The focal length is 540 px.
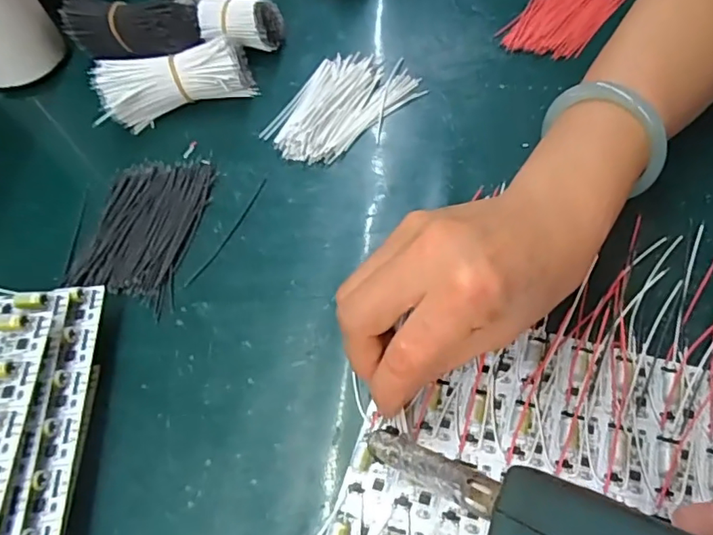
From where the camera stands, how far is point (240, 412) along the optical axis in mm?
281

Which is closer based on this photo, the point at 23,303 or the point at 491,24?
the point at 23,303

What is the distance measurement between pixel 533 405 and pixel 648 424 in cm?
5.5

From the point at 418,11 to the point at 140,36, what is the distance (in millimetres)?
192

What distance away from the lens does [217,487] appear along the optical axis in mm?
265

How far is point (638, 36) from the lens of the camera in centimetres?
28.8

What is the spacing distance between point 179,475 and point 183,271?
0.111 m

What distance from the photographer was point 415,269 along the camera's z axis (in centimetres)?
21.8

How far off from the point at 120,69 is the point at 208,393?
0.722 ft

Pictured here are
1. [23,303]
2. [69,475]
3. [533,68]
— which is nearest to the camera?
[69,475]

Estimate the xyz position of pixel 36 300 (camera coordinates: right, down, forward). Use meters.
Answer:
(-0.150, 0.015, 0.287)

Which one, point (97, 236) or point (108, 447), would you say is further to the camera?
point (97, 236)

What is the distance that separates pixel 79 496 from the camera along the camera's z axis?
10.57 inches

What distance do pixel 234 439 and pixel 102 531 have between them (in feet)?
0.210

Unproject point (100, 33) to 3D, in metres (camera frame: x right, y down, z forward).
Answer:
(-0.168, -0.158, 0.391)

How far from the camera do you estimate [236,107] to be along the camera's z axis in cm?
38.4

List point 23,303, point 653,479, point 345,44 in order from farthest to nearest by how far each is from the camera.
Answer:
point 345,44, point 23,303, point 653,479

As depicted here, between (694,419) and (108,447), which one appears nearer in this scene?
(694,419)

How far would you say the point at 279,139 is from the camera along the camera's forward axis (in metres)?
0.359

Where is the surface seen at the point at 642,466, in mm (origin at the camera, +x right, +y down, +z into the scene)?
(132, 92, 236)

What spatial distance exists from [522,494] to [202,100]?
0.332 meters

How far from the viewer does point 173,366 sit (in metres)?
0.299

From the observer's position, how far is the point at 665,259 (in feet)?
0.921
